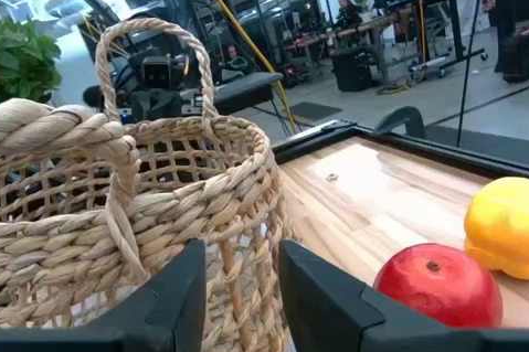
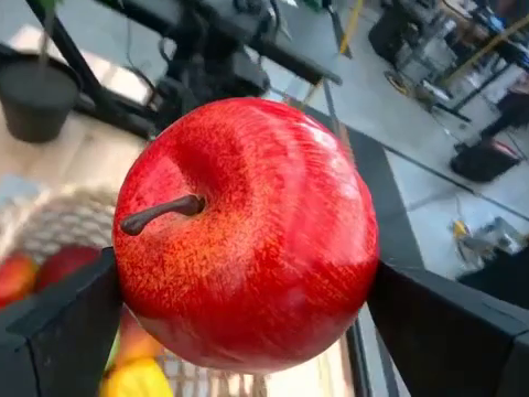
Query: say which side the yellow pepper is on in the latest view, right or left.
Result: Left
